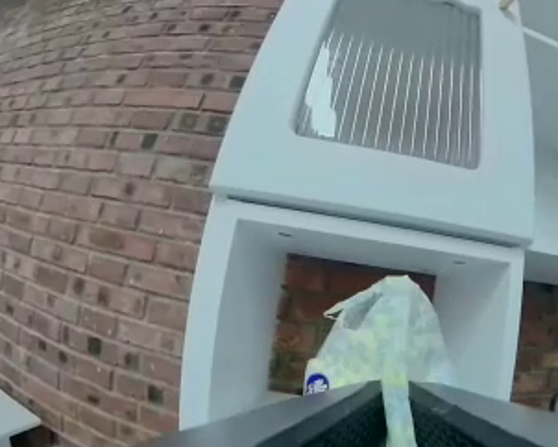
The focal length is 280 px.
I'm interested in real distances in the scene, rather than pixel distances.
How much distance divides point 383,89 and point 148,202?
0.567 metres

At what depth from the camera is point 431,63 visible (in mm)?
253

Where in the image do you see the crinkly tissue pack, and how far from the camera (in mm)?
[381, 335], 108 mm

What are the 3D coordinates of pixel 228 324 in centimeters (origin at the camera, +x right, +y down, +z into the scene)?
(-5.0, 9.1, 26.3)

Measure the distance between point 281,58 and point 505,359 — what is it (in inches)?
14.48

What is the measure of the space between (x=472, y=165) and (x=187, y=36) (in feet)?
2.813

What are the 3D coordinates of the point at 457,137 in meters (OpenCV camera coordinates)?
(0.162, -0.088, 0.224)

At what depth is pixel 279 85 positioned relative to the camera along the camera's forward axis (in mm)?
269

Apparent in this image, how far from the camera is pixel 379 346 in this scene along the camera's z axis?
10.6 cm

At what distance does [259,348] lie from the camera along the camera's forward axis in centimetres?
37.5

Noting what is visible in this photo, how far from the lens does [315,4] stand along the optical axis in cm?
29.2

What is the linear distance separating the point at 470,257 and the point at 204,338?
25.1cm

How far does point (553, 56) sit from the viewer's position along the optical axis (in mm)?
249

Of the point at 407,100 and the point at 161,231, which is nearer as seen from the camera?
the point at 407,100

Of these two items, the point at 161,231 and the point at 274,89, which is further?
the point at 161,231

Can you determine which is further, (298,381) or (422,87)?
(298,381)

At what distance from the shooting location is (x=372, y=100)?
0.836ft

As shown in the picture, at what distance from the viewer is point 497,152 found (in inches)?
8.05
